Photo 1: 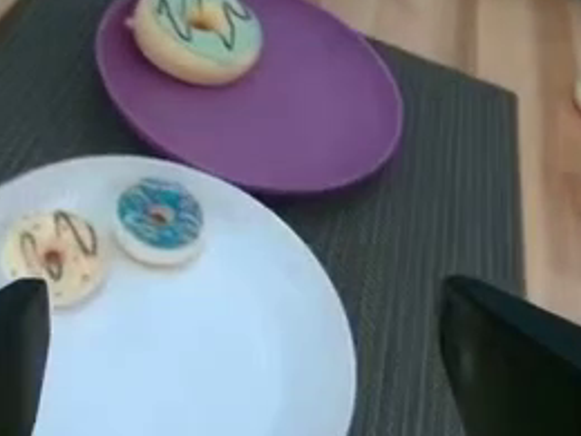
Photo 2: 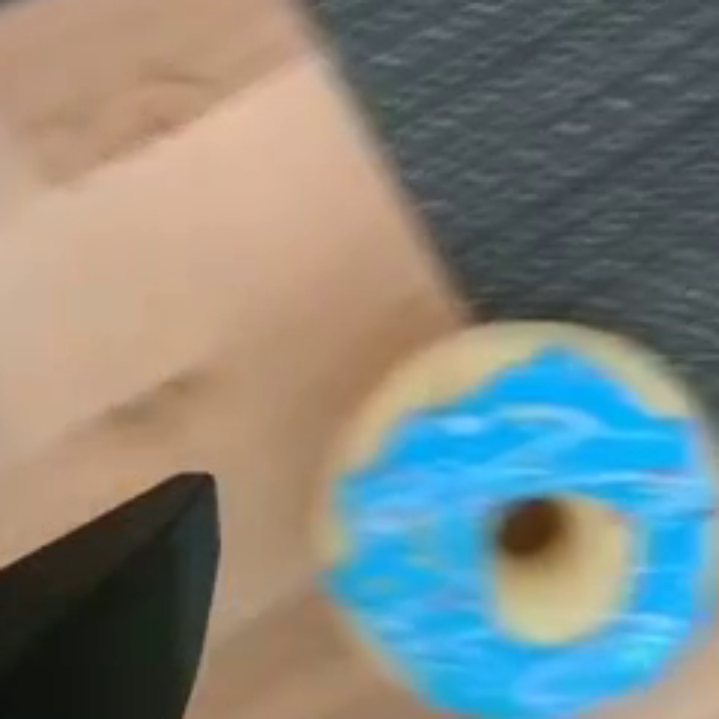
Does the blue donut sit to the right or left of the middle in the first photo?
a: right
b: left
b

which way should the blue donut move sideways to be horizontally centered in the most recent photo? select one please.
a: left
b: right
a

